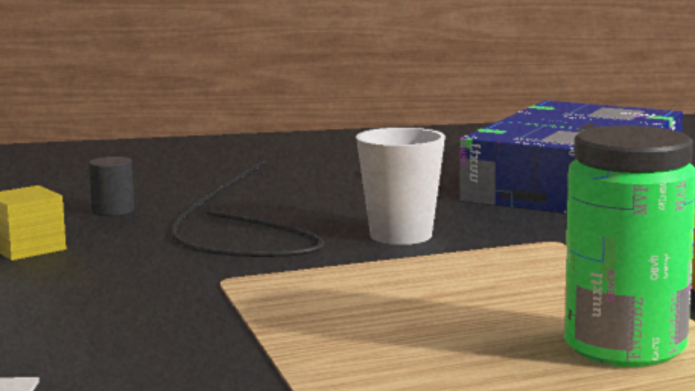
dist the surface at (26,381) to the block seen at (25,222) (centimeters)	26.3
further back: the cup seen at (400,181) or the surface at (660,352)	cup seen at (400,181)
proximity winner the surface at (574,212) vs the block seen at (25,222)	surface at (574,212)
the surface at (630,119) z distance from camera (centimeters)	118.1
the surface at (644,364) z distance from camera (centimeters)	72.3
